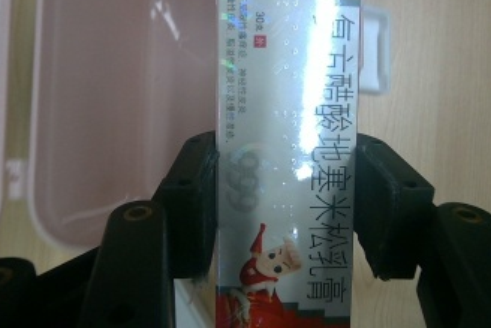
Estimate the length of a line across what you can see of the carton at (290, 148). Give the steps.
Actual size ≈ 3.9 cm
Opposite edges: (217, 147), (356, 149)
Size in the image = √((356 − 217)² + (149 − 147)²) = 139 px
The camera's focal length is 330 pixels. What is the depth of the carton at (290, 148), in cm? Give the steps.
Distance = focal length × actual size ÷ size in the image = 330 × 3.9 ÷ 139 = 9.3 cm
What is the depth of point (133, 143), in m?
0.299
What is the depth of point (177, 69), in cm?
29.9
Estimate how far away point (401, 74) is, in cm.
28.0
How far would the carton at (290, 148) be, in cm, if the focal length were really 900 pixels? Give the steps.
Distance = focal length × actual size ÷ size in the image = 900 × 3.9 ÷ 139 = 25.3 cm
